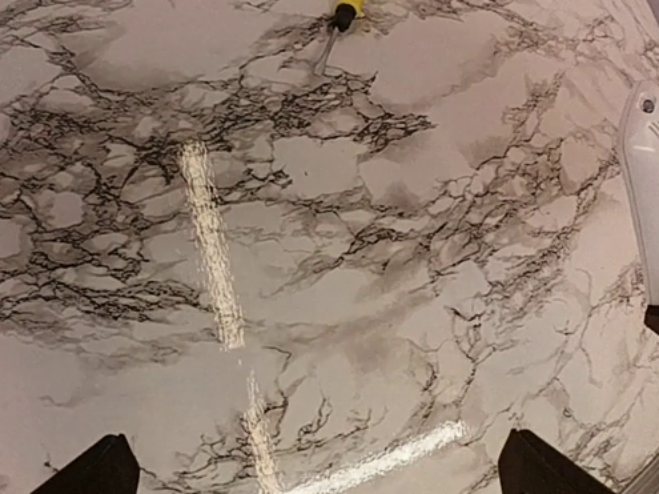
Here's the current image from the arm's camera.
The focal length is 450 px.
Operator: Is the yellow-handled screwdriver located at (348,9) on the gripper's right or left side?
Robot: Confirmed: right.
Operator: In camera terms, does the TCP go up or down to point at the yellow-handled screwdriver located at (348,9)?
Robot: It's up.
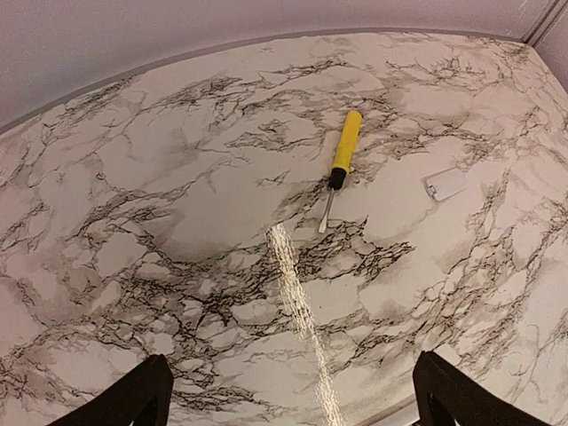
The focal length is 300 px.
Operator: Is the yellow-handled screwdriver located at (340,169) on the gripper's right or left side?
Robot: Confirmed: right.
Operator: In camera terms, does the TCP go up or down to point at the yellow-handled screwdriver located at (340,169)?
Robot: It's up.
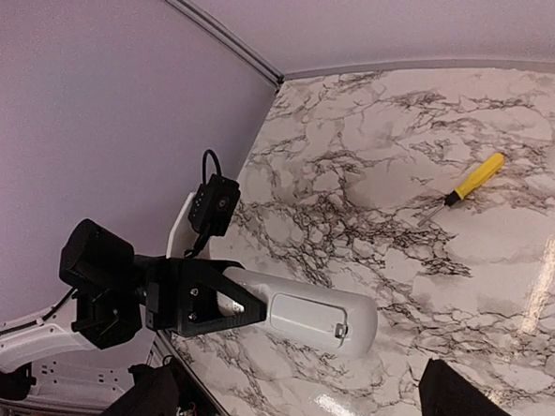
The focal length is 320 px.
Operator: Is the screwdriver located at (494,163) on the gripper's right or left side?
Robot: Confirmed: right.
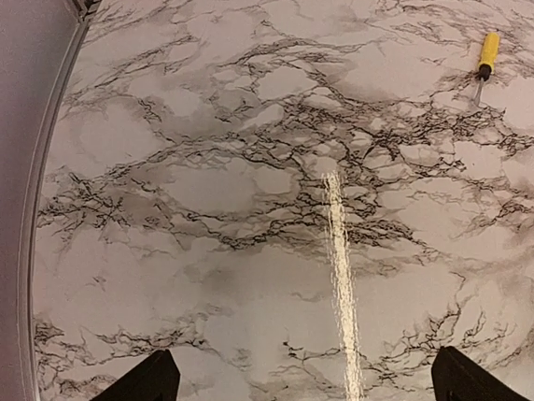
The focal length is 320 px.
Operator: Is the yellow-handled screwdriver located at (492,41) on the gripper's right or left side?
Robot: Confirmed: right.
